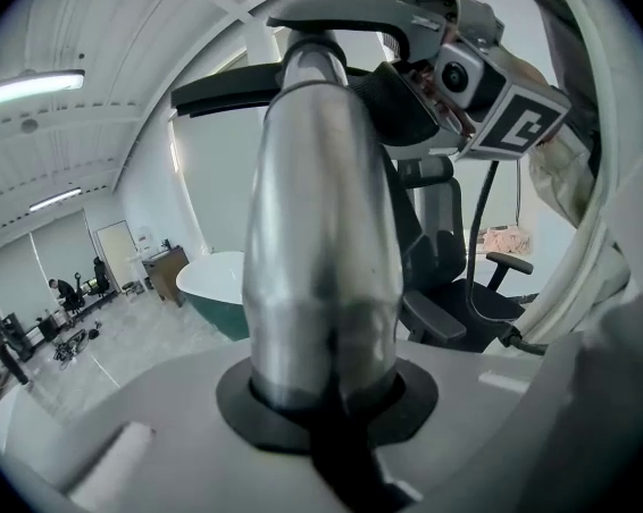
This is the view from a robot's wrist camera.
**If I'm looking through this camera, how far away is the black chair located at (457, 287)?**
0.8 m

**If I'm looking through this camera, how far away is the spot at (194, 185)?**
1.8 m

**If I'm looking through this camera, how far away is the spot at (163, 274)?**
1.9 m

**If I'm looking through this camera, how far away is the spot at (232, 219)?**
1.8 m

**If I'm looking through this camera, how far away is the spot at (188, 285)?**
1.1 m

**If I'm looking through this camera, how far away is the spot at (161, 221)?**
2.2 m

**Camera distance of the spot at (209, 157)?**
1.5 m

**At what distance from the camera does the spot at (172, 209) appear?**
2.0 m

